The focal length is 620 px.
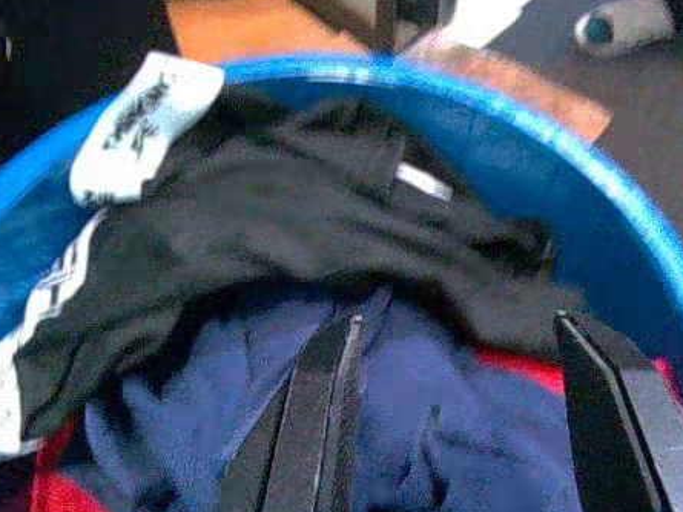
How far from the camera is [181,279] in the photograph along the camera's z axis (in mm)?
211

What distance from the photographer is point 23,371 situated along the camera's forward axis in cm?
22.1

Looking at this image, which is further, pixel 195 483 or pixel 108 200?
pixel 108 200

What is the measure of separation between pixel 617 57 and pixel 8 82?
101.4cm

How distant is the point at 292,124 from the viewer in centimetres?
30.5

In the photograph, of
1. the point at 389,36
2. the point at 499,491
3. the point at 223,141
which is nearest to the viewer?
the point at 499,491

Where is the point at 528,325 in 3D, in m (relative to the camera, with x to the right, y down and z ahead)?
(0.076, 0.029, 0.245)

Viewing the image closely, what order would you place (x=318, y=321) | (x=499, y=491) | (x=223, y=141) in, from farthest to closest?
(x=223, y=141) > (x=318, y=321) > (x=499, y=491)

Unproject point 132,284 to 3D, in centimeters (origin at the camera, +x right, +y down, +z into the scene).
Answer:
(-7.1, 1.0, 21.9)

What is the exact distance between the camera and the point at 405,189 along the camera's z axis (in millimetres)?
267

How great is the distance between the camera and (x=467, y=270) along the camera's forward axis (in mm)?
243

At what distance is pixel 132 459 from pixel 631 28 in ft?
3.602

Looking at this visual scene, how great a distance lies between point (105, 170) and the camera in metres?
0.280

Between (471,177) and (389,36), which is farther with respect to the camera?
(389,36)

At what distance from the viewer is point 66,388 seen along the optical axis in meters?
0.215

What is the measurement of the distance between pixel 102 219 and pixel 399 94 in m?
0.152

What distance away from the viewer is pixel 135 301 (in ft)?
0.694

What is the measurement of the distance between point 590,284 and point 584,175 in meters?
0.054

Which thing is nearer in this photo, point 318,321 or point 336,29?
point 318,321

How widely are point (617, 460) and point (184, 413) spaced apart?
15.2cm

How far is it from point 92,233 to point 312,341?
0.207 metres

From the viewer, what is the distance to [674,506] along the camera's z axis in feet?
0.215

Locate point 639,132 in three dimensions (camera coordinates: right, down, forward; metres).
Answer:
(0.477, -0.197, 0.945)
